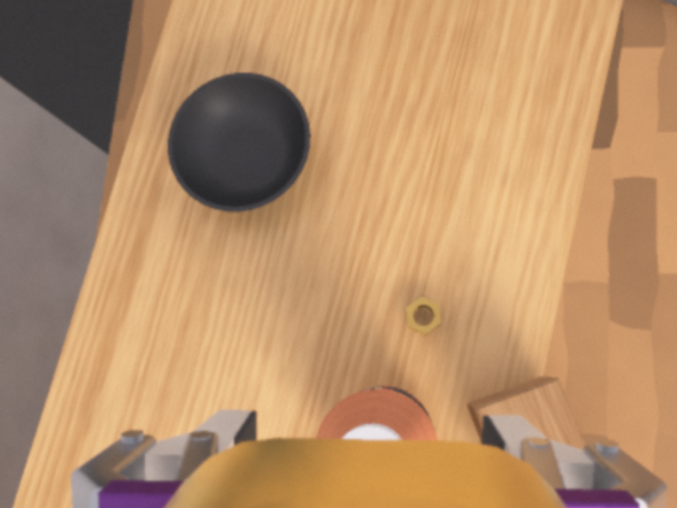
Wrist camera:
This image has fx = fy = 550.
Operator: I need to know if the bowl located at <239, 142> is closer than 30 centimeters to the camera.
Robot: no
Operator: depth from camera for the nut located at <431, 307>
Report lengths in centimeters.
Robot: 31.7 centimeters
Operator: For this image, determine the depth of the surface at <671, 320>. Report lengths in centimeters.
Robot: 30.7 centimeters
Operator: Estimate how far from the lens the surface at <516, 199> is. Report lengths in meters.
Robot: 0.334 meters
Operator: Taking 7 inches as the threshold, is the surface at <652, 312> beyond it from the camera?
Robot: yes
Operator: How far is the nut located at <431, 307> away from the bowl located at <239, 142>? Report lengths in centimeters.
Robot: 16.1 centimeters
